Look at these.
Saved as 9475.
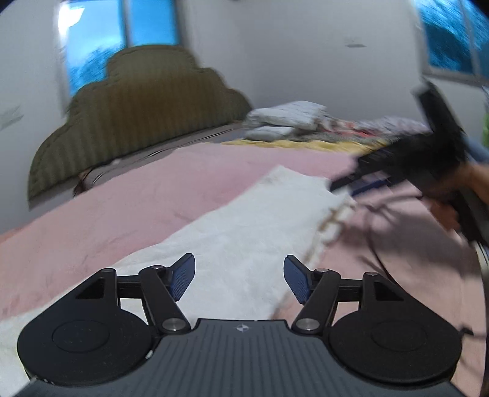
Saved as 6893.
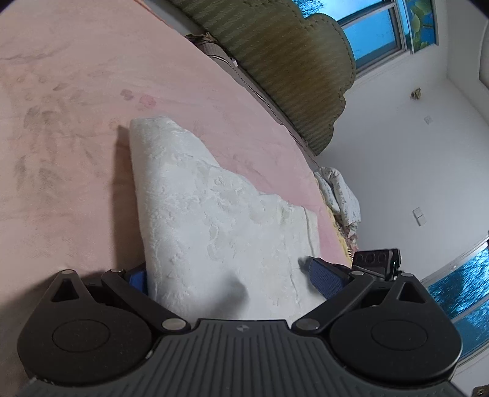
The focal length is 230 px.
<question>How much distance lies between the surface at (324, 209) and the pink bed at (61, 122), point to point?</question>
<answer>79.7 centimeters</answer>
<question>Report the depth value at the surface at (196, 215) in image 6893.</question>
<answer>13.3 centimeters</answer>
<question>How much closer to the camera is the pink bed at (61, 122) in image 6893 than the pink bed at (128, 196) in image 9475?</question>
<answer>38.2 centimeters</answer>
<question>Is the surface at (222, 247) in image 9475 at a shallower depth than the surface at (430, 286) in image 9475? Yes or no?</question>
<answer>no</answer>
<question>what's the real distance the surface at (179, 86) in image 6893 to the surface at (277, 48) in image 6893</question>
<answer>128.2 centimeters</answer>
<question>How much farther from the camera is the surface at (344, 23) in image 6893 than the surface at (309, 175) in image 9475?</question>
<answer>67.5 centimeters</answer>
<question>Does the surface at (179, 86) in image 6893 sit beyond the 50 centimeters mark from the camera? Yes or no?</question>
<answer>no</answer>
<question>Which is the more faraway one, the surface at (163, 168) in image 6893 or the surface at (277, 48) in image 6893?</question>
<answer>the surface at (277, 48) in image 6893</answer>
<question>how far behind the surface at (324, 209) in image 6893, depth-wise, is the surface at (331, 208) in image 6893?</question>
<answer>29.2 centimeters</answer>
